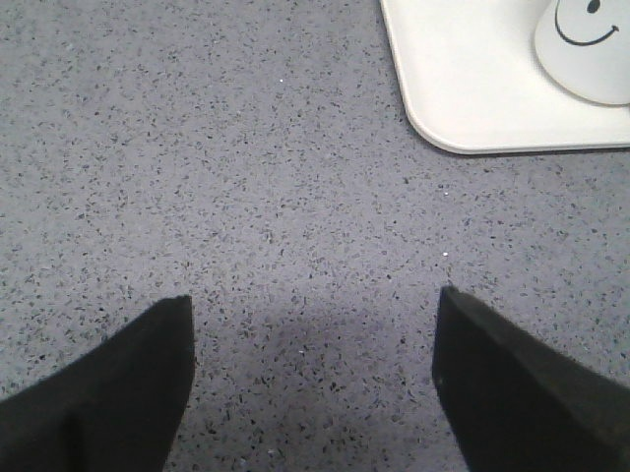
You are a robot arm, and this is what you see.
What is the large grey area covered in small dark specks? It is a speckled surface, like a countertop or tabletop.
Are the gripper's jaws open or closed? The gripper's jaws are open, with a wide gap between them.
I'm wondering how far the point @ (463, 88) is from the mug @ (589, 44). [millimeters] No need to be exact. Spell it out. Seventy-three millimetres
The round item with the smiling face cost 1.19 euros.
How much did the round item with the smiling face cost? It cost 1.19 euros.
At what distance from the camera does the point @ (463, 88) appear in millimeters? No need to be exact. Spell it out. Three hundred nine millimetres
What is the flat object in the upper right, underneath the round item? a white tray
